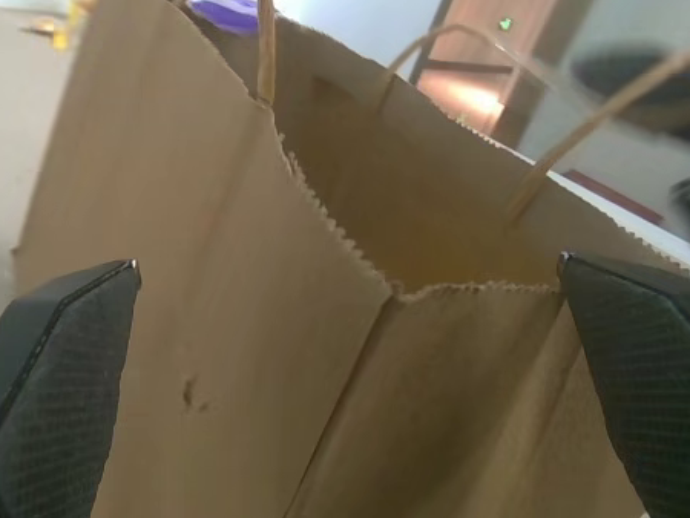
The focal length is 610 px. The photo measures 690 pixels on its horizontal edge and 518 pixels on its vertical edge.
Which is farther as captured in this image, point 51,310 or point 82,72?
point 82,72

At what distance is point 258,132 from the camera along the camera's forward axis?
10.9 cm

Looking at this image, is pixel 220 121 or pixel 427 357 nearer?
pixel 427 357

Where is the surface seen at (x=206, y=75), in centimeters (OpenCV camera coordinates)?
(-3.1, -4.1, 13.2)

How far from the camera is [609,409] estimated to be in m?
0.09

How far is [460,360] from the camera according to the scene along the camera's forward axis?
93 millimetres

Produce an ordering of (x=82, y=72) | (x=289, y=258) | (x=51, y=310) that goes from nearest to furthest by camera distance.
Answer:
(x=51, y=310) → (x=289, y=258) → (x=82, y=72)

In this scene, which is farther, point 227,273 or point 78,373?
point 227,273

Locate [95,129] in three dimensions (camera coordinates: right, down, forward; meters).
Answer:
(-0.079, -0.041, 0.187)

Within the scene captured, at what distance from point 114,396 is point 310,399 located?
0.093 ft

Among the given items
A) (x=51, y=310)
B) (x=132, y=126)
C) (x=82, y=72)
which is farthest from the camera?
(x=82, y=72)

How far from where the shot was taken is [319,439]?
0.09m

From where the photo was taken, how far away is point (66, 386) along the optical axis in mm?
68

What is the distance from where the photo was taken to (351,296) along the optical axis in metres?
0.08

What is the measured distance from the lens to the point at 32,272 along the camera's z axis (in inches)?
9.15

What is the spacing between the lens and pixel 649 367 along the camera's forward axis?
0.08m

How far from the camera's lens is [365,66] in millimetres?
242

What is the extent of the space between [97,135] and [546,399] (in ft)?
0.49

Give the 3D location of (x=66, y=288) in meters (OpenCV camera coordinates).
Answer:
(-0.037, 0.004, 0.077)

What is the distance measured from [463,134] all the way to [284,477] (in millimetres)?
143

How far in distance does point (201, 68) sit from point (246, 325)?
0.06 meters

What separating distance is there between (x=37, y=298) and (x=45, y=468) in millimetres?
22
